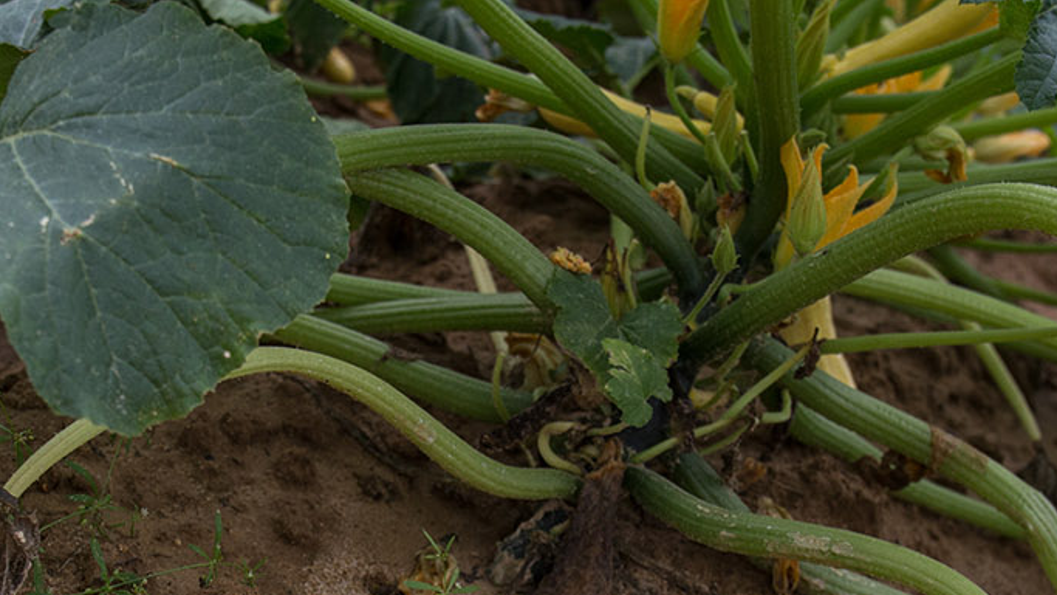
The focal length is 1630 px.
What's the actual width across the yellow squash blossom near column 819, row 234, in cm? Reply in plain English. The real width of the yellow squash blossom near column 819, row 234 is roughly 4.7 cm.
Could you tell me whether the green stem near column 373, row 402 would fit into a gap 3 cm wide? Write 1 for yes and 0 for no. 1
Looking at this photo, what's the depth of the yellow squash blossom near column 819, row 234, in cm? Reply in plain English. Along the camera's viewing axis, the yellow squash blossom near column 819, row 234 is 72.3 cm out.
